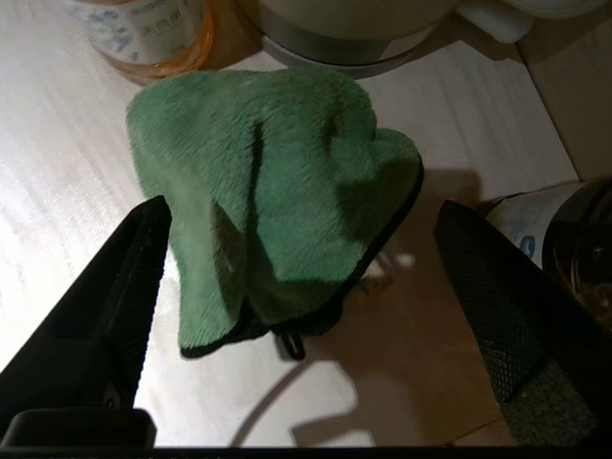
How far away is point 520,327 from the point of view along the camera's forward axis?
8.4 cm

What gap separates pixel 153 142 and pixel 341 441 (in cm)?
19.6

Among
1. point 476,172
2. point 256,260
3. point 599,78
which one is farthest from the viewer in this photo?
point 476,172

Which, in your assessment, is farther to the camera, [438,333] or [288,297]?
[438,333]

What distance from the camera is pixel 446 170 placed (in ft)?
0.860

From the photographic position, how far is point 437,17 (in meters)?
0.205

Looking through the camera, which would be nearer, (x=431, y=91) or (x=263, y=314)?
(x=263, y=314)

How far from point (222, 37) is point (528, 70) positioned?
0.187 metres

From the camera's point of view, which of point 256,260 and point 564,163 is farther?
point 564,163

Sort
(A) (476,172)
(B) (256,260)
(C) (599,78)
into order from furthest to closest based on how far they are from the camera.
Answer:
(A) (476,172) > (C) (599,78) > (B) (256,260)

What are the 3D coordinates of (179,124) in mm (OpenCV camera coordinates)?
(-53, -43, 168)

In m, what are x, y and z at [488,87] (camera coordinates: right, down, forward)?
(0.111, -0.087, 0.265)

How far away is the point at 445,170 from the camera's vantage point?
262 millimetres

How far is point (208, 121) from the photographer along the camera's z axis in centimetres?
16.1

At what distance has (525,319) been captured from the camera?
3.25 inches

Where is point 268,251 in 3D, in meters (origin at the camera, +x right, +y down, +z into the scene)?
(-0.017, 0.010, 0.183)

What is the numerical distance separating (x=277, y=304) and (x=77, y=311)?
12.2 centimetres

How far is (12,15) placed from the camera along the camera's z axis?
242 mm

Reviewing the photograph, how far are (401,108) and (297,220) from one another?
0.413ft

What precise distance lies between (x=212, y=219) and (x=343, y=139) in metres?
0.063

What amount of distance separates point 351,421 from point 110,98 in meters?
0.243

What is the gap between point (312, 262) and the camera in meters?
0.187

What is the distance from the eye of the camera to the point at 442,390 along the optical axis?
0.830 feet
